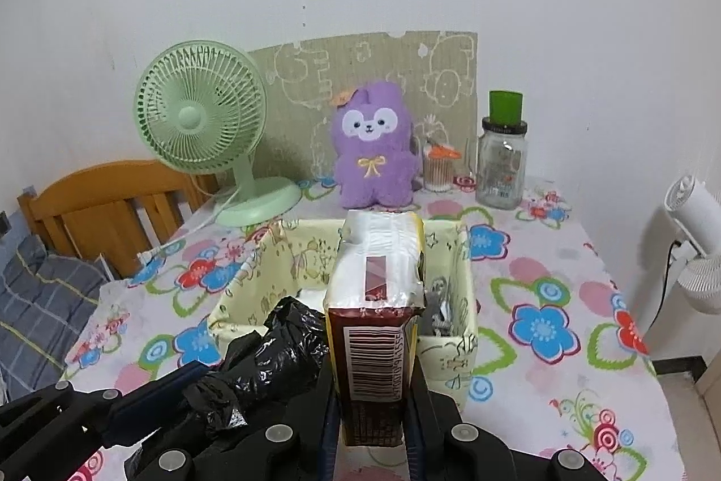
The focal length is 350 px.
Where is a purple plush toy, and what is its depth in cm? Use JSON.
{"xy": [374, 145], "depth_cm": 52.0}
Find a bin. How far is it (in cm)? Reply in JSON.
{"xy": [456, 344], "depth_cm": 20.9}
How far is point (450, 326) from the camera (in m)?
0.262
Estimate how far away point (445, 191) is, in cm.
58.9
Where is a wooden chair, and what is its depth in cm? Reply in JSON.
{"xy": [100, 208], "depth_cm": 76.2}
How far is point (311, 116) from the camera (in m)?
0.610
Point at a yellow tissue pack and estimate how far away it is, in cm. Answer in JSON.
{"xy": [377, 308], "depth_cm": 7.4}
